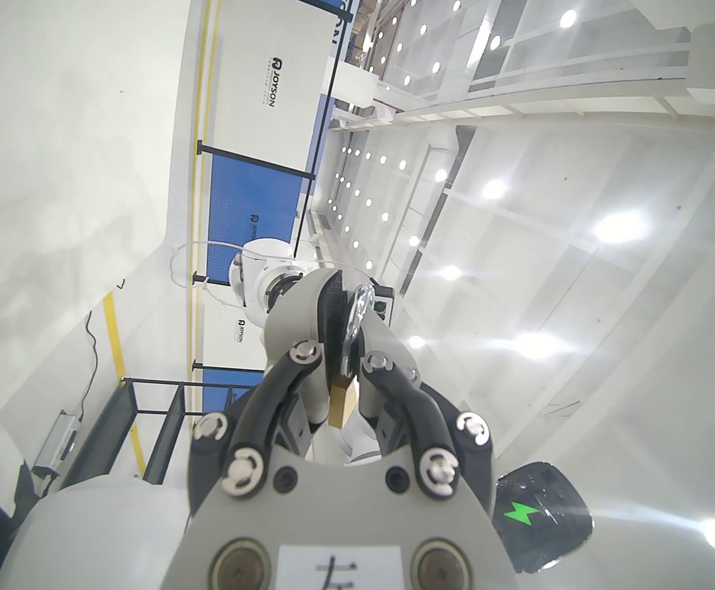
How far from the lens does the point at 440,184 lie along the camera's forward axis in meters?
5.157

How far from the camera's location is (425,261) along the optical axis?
17.410 ft

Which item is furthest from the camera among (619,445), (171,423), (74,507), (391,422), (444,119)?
(444,119)

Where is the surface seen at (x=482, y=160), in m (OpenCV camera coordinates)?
(2.267, -2.259, 4.366)

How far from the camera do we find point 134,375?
2.067 meters

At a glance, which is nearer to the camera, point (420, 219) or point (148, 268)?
point (148, 268)

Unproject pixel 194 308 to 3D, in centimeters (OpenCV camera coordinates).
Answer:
(-200.8, 17.6, 346.6)

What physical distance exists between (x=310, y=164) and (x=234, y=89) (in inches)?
37.49

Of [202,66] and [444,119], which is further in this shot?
[444,119]

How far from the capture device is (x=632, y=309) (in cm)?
302.5

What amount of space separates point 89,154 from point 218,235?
3.145 metres

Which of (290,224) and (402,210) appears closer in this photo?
(290,224)

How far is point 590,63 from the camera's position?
2.936 m

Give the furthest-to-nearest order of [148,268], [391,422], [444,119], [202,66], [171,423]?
[444,119] > [202,66] > [148,268] > [171,423] > [391,422]

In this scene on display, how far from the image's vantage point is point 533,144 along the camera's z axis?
3.713 meters

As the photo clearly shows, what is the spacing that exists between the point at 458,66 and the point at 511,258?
3647mm

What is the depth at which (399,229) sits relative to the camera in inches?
235.59

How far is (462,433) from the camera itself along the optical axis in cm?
7.0

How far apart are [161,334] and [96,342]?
42.80 inches

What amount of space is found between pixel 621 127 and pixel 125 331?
546.6 cm

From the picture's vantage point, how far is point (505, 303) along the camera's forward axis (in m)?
4.034

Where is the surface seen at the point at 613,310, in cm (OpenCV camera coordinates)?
(331.7, 18.9, 313.5)

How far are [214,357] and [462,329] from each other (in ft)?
13.258
